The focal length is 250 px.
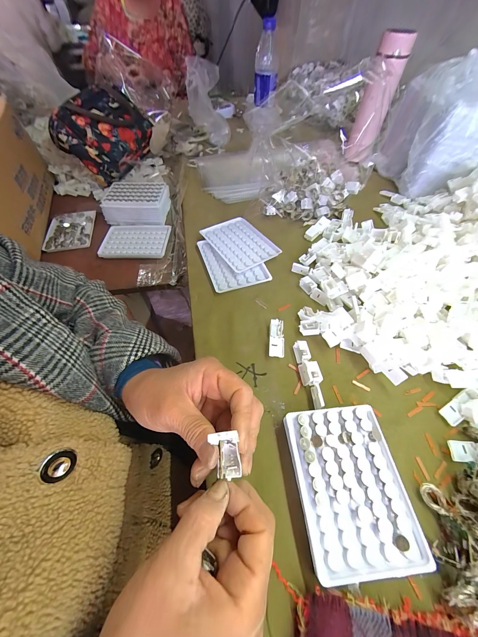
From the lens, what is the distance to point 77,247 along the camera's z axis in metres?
0.51

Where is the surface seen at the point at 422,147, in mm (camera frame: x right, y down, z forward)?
(345, -320, 465)

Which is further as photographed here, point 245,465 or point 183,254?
point 183,254

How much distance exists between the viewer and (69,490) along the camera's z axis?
0.588 ft

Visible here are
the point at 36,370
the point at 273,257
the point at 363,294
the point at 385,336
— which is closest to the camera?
the point at 36,370

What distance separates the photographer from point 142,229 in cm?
52.7

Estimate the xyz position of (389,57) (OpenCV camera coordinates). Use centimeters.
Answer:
(30.3, -52.7, 50.0)

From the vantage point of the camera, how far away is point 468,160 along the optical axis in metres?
0.46

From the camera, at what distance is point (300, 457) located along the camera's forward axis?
247 mm

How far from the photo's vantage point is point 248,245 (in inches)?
17.24

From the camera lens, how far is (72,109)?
0.57 metres

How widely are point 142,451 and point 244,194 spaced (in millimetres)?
509

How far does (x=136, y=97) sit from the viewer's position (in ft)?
2.82

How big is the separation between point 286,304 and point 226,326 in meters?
0.10

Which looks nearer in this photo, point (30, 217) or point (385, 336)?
point (385, 336)

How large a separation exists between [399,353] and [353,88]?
2.389ft

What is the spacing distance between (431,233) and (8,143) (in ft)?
2.54

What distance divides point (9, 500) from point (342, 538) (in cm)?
24.9

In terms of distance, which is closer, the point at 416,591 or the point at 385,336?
the point at 416,591

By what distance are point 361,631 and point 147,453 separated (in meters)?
0.25

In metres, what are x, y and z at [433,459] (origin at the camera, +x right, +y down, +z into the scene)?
(0.205, 0.148, 0.261)

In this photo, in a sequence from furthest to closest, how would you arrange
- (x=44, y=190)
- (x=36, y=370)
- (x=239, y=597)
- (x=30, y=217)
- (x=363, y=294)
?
(x=44, y=190) > (x=30, y=217) > (x=363, y=294) > (x=36, y=370) > (x=239, y=597)

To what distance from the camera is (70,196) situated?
0.63 metres
